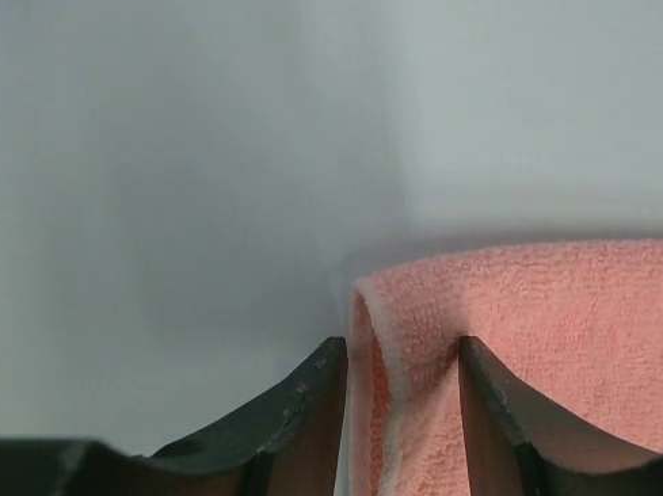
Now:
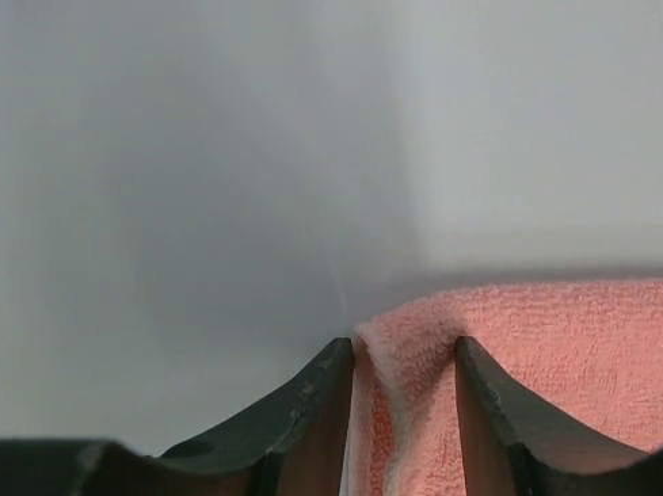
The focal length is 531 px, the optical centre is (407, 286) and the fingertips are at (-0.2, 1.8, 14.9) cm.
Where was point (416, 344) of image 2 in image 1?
[415, 299]
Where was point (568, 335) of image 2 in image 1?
[571, 293]
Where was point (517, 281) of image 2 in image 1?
[518, 241]
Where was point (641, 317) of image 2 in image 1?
[640, 275]
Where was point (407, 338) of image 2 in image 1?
[406, 293]
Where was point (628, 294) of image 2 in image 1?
[626, 252]
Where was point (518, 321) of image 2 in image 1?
[525, 279]
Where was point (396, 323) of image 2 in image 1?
[396, 278]
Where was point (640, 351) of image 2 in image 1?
[639, 311]
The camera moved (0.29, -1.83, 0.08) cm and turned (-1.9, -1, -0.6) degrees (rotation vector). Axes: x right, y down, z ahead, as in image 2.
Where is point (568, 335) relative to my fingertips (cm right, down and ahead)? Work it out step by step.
Match in image 1: (571, 293)
Lens distortion: small
Without the rotation = (571, 293) rotated by (1.9, 1, 0.6) degrees = (581, 277)
Shift in y = 277 - 335 = -58 px
Pixels from centre = 277 - 286 = -9 px
Depth = (focal length * move down - pixels from centre * move ahead) / shift = (531 * (-1.83) - (-9) * 0.08) / (-58) = (-971.73 - (-0.72)) / (-58) = -971.01 / (-58) = 16.7 cm
Right of the camera = (x - centre x) * depth / focal length = (568 - 407) * 16.7 / 531 = 5.1 cm
Down from the camera = (y - centre y) * depth / focal length = (335 - 286) * 16.7 / 531 = 1.5 cm
From the fingertips = (right, down, depth) - fingertips = (5.1, 1.5, 16.7) - (-0.2, 1.8, 14.9) = (5.3, -0.3, 1.8) cm
If I closed now, would that point be between the fingertips? no
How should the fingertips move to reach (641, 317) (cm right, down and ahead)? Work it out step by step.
Match in image 1: (640, 275)
Lens distortion: small
Without the rotation = (640, 275) rotated by (1.9, 1, 0.6) degrees = (652, 260)
Shift in y = 260 - 317 = -57 px
Pixels from centre = 260 - 286 = -26 px
Depth = (focal length * move down - pixels from centre * move ahead) / shift = (531 * (-1.83) - (-26) * 0.08) / (-57) = (-971.73 - (-2.08)) / (-57) = -969.65 / (-57) = 17.0 cm
Right of the camera = (x - centre x) * depth / focal length = (641 - 407) * 17.0 / 531 = 7.5 cm
Down from the camera = (y - centre y) * depth / focal length = (317 - 286) * 17.0 / 531 = 1.0 cm
From the fingertips = (right, down, depth) - fingertips = (7.5, 1.0, 17.0) - (-0.2, 1.8, 14.9) = (7.7, -0.8, 2.1) cm
If I closed now, would that point be between the fingertips? no
